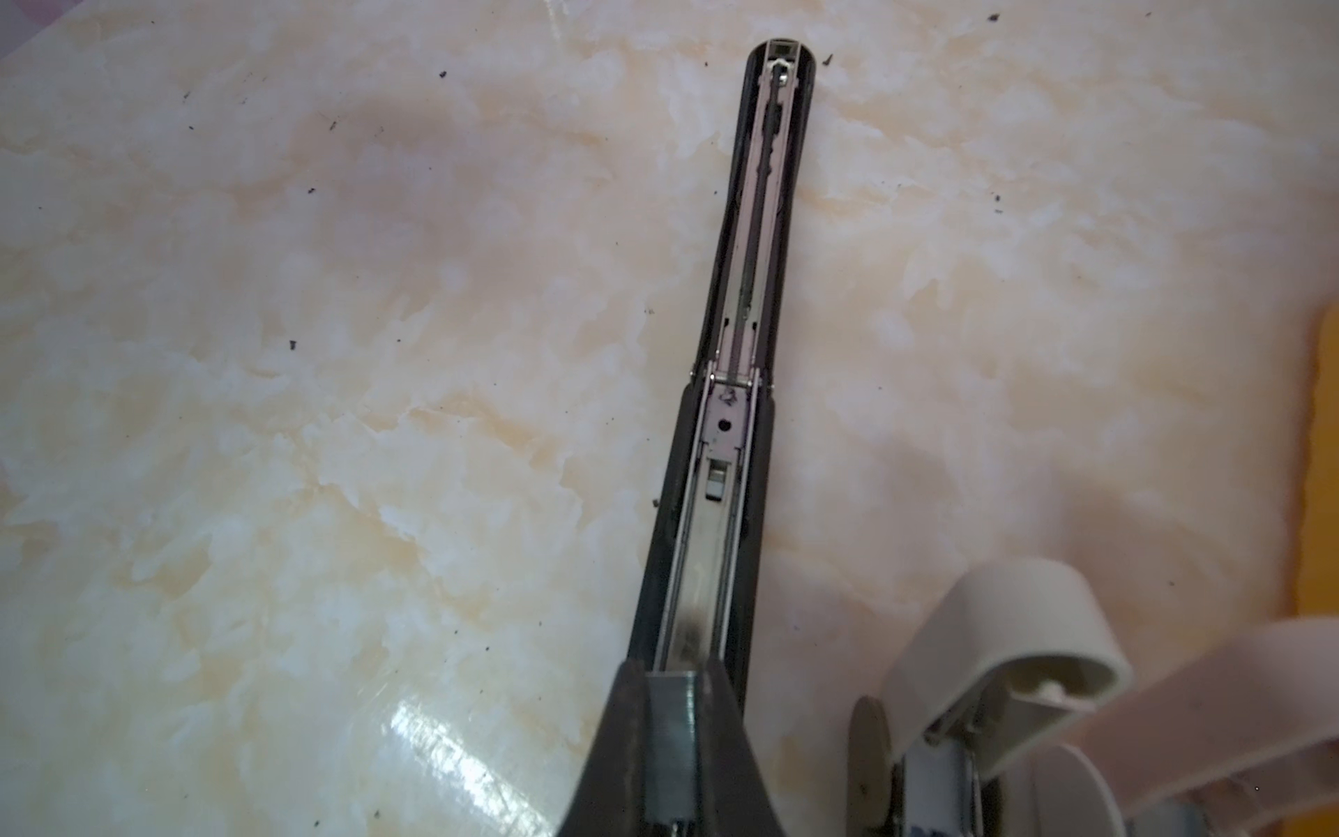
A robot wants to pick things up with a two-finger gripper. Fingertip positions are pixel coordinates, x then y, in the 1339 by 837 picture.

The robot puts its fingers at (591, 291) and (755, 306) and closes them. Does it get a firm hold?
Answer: No

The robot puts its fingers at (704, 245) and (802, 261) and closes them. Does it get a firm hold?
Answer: Yes

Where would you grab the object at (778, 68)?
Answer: [[681, 303], [808, 322]]

